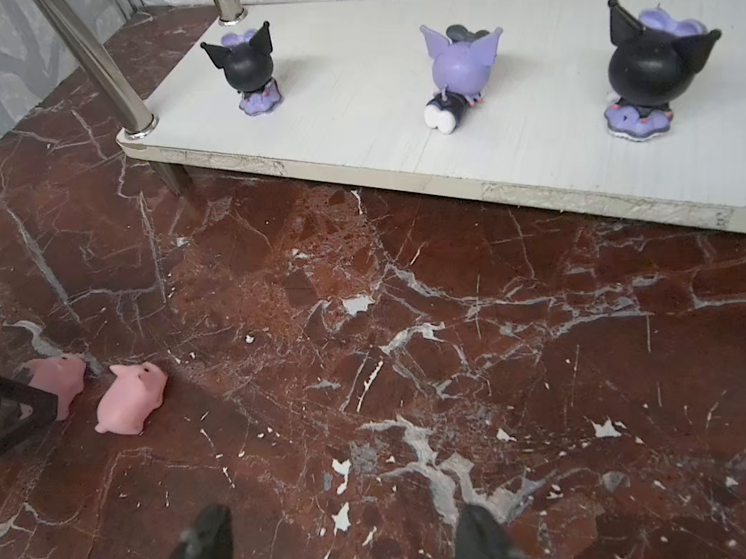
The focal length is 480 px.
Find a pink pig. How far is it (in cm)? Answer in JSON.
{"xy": [133, 397], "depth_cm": 30.2}
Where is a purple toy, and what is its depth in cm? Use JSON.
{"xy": [462, 52], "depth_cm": 29.1}
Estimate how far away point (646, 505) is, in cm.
22.4
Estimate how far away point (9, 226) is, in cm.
49.1
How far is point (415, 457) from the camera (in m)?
0.262
